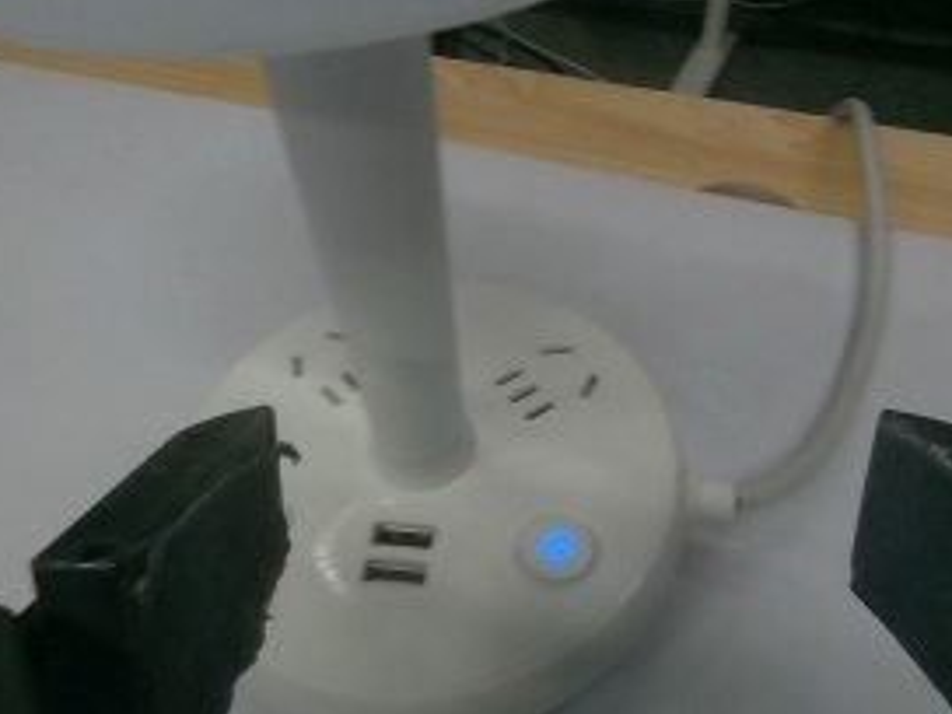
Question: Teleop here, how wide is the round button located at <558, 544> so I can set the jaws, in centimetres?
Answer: That'd be about 1.6 centimetres.

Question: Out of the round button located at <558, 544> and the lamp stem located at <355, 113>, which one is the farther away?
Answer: The round button sits farther back.

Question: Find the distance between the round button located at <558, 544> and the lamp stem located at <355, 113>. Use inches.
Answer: Best guess: 3.6 inches.

